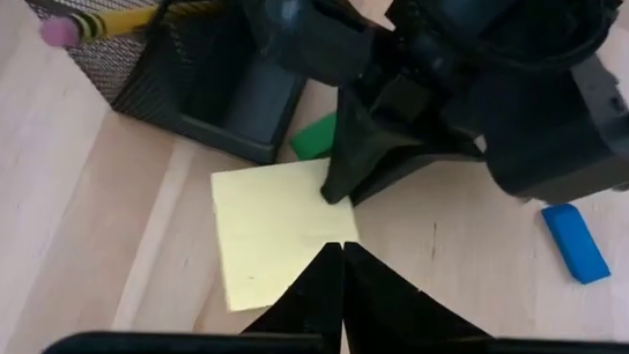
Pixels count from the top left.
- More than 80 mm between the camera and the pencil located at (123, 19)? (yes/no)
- yes
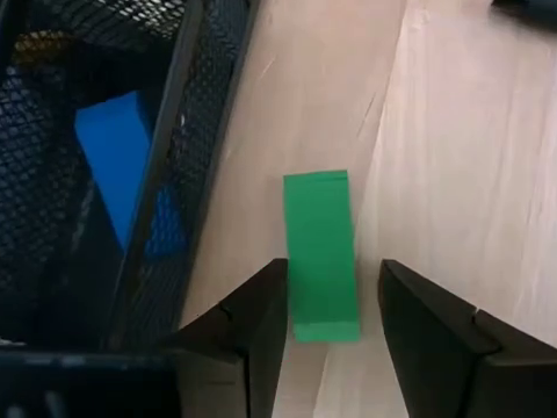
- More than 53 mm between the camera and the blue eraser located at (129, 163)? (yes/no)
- yes
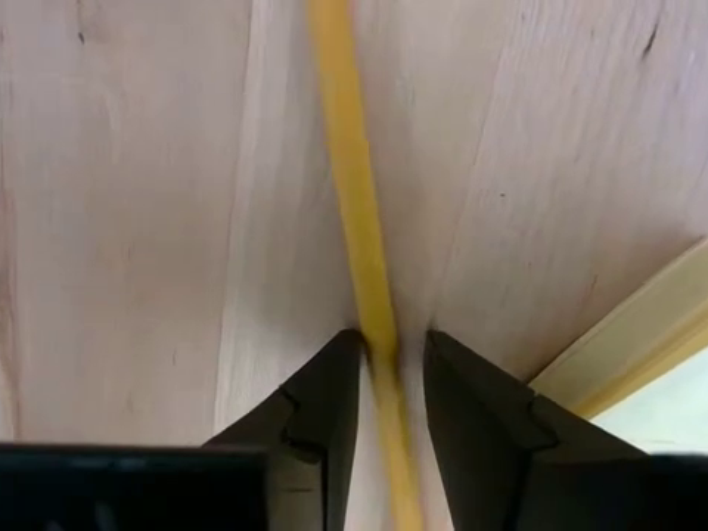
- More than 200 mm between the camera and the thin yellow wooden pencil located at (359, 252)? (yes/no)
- no
